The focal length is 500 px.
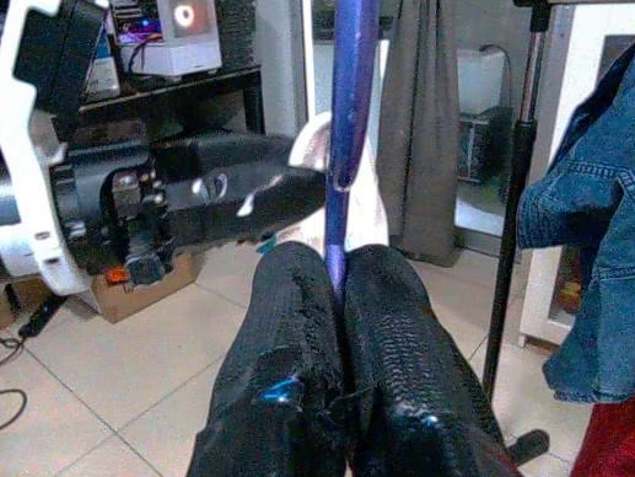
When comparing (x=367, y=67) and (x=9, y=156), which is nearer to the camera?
(x=367, y=67)

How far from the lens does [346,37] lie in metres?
0.076

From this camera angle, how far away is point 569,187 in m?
0.528

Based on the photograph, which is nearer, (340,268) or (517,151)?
(340,268)

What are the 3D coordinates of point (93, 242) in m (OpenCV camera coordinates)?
(-0.082, 0.002, 0.177)

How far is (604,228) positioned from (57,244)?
20.81 inches

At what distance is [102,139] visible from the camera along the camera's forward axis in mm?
179

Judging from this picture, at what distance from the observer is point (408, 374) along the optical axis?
0.062 metres

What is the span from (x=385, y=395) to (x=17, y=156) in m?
0.155

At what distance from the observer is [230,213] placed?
0.615 ft

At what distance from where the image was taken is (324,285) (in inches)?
3.09

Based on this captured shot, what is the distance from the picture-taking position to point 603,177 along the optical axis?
49.6 centimetres

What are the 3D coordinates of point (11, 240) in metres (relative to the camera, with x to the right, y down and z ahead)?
(-0.113, 0.001, 0.176)

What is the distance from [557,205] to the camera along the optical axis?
0.542 meters

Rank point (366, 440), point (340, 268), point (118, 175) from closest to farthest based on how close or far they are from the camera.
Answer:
point (366, 440)
point (340, 268)
point (118, 175)

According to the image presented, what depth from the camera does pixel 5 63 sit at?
146mm

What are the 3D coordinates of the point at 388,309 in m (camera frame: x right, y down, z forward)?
(0.010, 0.010, 0.072)

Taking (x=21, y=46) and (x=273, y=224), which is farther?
(x=273, y=224)

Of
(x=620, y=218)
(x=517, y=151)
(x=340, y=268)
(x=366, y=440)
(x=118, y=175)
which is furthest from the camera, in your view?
(x=517, y=151)

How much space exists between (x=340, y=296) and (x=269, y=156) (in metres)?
0.122

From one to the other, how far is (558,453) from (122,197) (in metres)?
1.133

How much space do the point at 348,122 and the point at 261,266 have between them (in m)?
0.029

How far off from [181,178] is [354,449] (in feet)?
0.461
